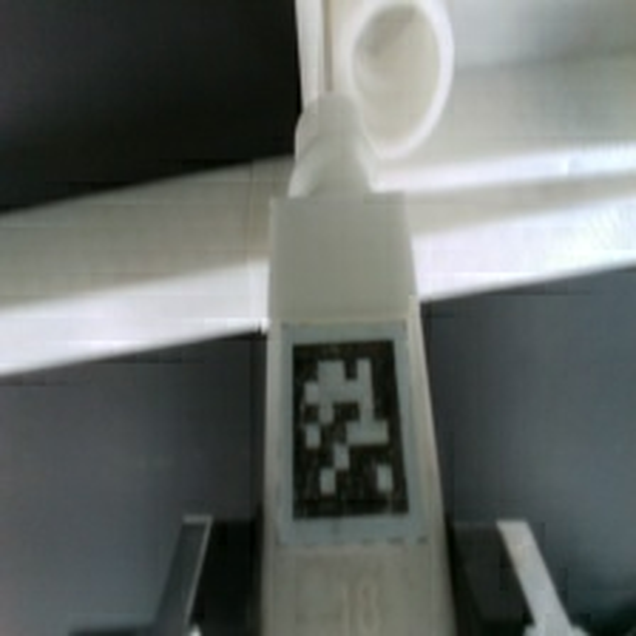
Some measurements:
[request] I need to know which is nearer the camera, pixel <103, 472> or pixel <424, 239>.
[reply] Pixel <424, 239>
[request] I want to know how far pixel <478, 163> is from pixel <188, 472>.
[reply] Approximately 22cm
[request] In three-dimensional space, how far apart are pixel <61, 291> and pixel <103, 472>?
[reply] Approximately 14cm
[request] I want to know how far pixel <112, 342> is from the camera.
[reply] Approximately 17cm
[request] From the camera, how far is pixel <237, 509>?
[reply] Approximately 32cm
